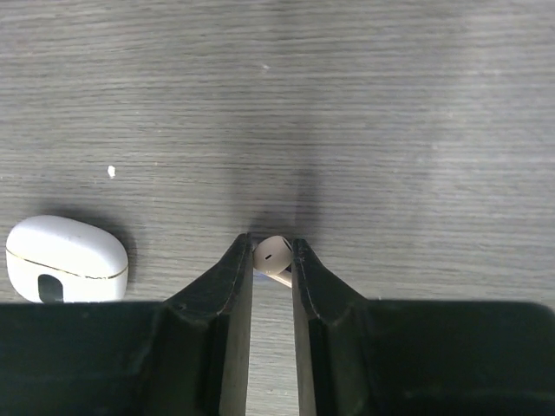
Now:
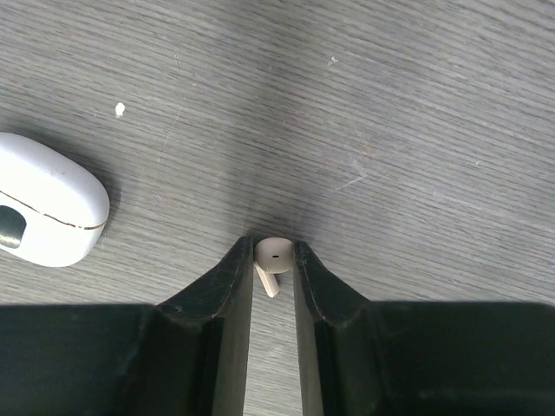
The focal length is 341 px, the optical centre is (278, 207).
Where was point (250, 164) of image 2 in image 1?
[229, 185]
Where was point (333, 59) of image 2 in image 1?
[265, 66]
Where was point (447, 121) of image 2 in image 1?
[400, 84]
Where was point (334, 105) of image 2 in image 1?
[282, 107]
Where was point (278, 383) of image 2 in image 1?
hidden
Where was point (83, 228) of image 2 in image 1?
[107, 278]
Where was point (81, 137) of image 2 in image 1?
[91, 203]
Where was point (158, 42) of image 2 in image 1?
[121, 107]
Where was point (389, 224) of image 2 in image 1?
[383, 204]
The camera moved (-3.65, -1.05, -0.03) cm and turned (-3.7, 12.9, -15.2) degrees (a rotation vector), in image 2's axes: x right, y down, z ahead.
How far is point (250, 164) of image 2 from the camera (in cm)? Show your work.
Same point in image 1: (229, 185)
Lens distortion: small
Without the rotation = (229, 185) rotated by (3.7, -12.9, 15.2) degrees = (158, 137)
Shift in x = 158 - 250 = -92 px
Pixels from centre = 158 - 278 = -120 px
Depth = (focal length * move right - pixels from centre * move ahead) / shift = (341 * (-3.65) - (-120) * (-0.03)) / (-92) = (-1244.65 - 3.6) / (-92) = -1248.25 / (-92) = 13.6 cm
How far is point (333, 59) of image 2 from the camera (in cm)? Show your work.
Same point in image 1: (265, 66)
Lens distortion: small
Without the rotation = (265, 66) rotated by (3.7, -12.9, 15.2) degrees = (229, 27)
Shift in x = 229 - 333 = -104 px
Pixels from centre = 229 - 278 = -49 px
Depth = (focal length * move right - pixels from centre * move ahead) / shift = (341 * (-3.65) - (-49) * (-0.03)) / (-104) = (-1244.65 - 1.47) / (-104) = -1246.12 / (-104) = 12.0 cm
